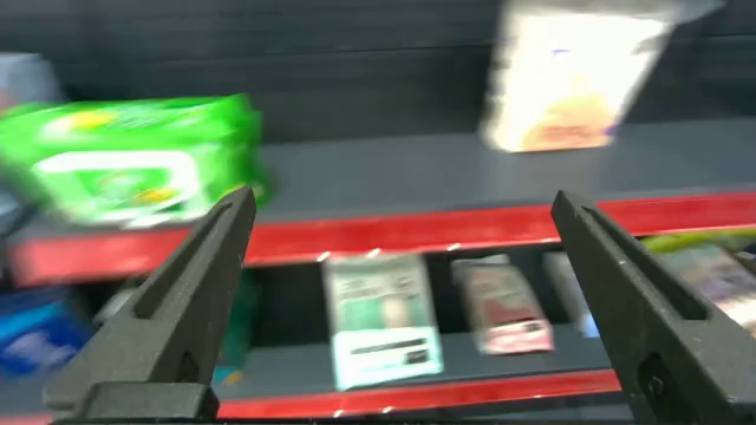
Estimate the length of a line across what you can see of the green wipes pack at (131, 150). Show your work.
Real size ≈ 11.6 cm
Opposite edges: (129, 101), (135, 228)
Apparent size = sqrt((135 - 129)^2 + (228 - 101)^2) = 127 px
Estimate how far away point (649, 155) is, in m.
0.424
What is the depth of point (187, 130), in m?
0.306
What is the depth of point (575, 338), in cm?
69.3
